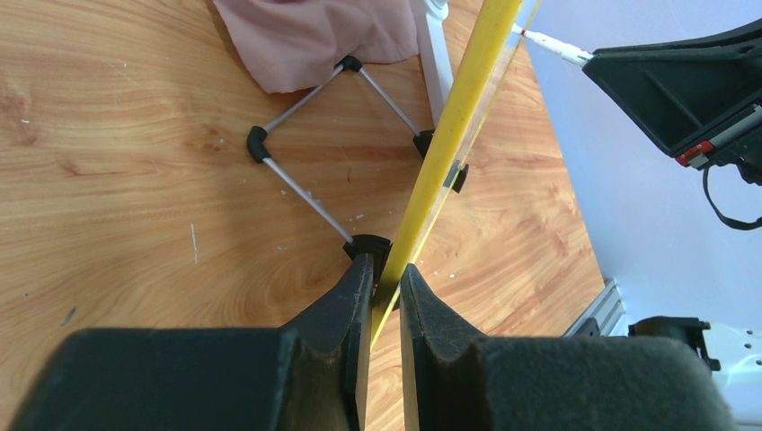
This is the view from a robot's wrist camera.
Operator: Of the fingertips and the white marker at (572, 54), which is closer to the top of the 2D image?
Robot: The white marker at (572, 54)
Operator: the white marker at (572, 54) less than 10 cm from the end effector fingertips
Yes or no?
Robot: No
